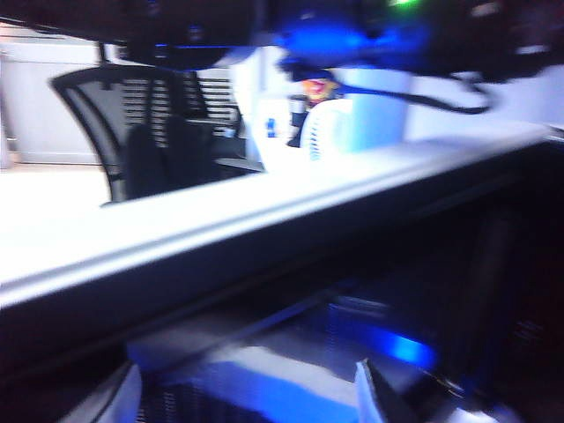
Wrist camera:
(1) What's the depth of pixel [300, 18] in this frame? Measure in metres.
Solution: 0.182 m
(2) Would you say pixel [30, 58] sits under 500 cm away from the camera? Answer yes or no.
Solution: yes
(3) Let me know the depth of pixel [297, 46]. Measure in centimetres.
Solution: 19.2 cm
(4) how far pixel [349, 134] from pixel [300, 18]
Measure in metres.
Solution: 0.255 m
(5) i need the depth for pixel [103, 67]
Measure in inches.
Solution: 50.2 in
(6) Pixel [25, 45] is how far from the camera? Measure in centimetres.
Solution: 258.7 cm
